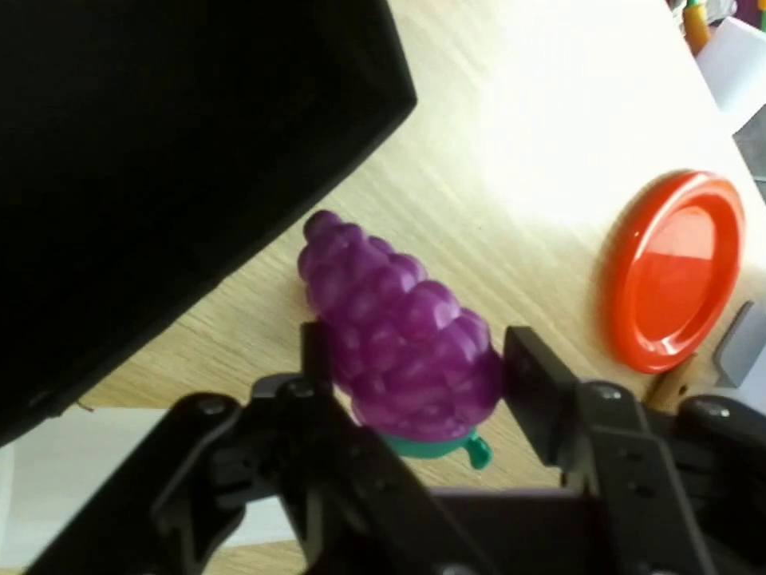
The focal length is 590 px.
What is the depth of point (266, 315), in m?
0.246
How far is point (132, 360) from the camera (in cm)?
22.2
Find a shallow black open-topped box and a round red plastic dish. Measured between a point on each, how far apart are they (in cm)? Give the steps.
Shallow black open-topped box: pixel (72, 148), depth ≈ 19.0 cm
Round red plastic dish: pixel (675, 262), depth ≈ 38.5 cm
Difference in the image plane ≈ 31.7 cm
Depth difference = 38.5 − 19.0 = 19.5 cm
Straight-line distance = √(difference in the image plane² + depth difference²) = √(31.7² + 19.5²) = 37.2 cm
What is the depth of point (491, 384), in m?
0.152
